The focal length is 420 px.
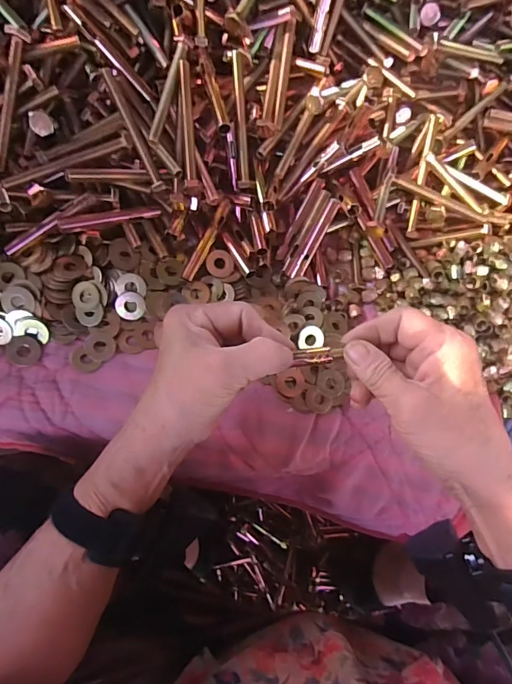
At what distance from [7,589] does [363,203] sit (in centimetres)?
41.2

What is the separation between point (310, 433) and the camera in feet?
1.172

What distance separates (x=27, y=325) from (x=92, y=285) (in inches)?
2.44

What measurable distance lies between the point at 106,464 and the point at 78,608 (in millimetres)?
90

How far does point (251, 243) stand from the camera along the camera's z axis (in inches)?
15.62

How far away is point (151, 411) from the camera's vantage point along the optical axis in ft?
0.838

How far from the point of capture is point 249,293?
0.398 metres

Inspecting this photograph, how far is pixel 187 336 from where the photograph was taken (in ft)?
0.866

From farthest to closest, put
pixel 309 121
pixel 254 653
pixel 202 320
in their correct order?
pixel 309 121 → pixel 254 653 → pixel 202 320

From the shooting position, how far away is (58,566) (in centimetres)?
24.6

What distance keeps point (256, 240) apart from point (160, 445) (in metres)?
0.211

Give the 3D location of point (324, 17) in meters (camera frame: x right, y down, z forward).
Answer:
(0.061, -0.280, 0.403)

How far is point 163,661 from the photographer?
33.6 cm

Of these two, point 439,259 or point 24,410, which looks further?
point 439,259

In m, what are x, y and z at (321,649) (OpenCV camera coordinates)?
(0.055, 0.259, 0.327)

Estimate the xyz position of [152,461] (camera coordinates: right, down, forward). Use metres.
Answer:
(-0.065, 0.077, 0.261)

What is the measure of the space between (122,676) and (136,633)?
0.031m

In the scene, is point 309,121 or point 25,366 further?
point 309,121

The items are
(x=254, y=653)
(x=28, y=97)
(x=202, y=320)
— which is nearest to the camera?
(x=202, y=320)

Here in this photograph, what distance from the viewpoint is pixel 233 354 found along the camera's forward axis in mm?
243

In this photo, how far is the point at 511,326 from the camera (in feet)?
1.259

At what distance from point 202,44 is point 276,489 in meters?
0.415

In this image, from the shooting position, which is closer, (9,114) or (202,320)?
(202,320)
